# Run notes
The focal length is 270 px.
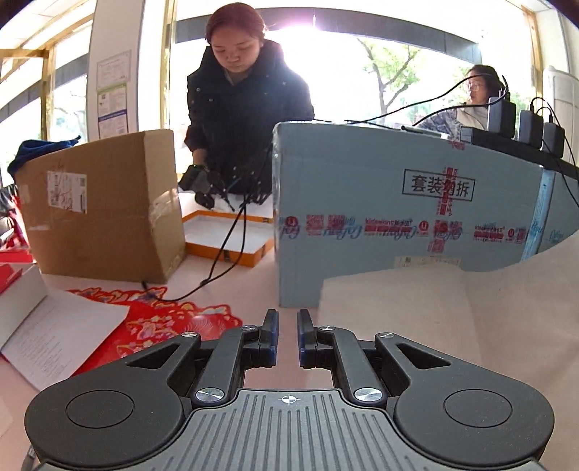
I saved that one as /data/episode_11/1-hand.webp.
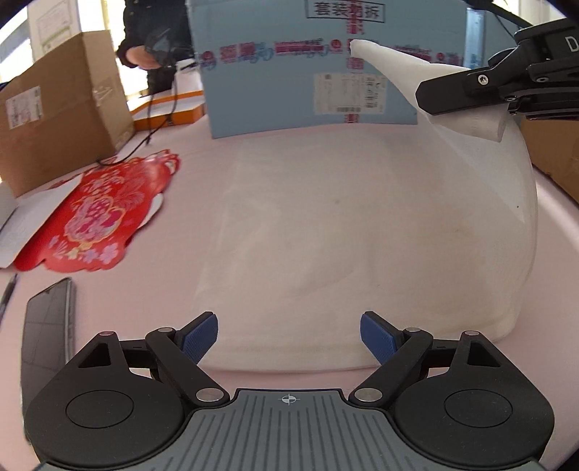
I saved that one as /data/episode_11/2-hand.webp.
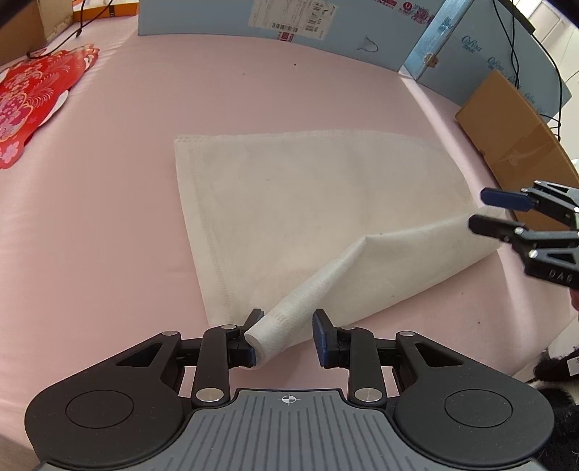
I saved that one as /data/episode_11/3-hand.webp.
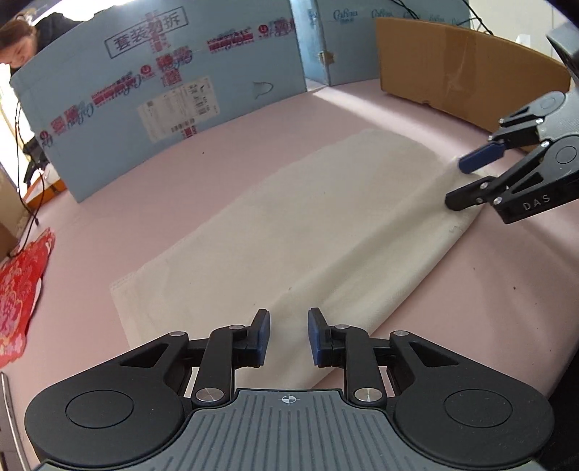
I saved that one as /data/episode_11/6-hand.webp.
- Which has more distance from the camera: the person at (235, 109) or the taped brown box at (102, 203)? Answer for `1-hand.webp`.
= person
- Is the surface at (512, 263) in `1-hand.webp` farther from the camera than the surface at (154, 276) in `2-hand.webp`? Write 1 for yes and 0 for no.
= 1
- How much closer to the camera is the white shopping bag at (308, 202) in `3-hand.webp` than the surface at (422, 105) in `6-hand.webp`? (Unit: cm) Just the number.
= 14.2
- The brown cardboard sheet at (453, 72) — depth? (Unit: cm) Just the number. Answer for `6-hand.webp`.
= 25.8
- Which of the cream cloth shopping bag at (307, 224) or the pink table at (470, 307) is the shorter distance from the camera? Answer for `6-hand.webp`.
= pink table
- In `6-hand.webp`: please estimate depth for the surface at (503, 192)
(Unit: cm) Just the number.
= 14.0
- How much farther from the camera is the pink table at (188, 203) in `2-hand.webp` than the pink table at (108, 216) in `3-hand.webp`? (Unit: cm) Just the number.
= 12.3
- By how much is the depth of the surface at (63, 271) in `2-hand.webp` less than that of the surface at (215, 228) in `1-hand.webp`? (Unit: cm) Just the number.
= 46.2
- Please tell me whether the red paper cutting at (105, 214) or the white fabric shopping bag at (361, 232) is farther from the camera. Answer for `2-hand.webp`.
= red paper cutting
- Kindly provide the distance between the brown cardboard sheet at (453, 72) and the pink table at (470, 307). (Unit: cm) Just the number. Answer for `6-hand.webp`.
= 31.7
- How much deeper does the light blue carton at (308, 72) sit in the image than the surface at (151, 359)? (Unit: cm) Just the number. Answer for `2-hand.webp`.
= 27.5
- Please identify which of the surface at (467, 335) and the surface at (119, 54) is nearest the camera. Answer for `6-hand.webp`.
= surface at (467, 335)
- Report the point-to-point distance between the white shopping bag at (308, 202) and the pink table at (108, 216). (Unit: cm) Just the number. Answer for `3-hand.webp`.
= 15.5
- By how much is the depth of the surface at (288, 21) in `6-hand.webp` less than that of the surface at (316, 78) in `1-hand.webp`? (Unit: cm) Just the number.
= 232.1
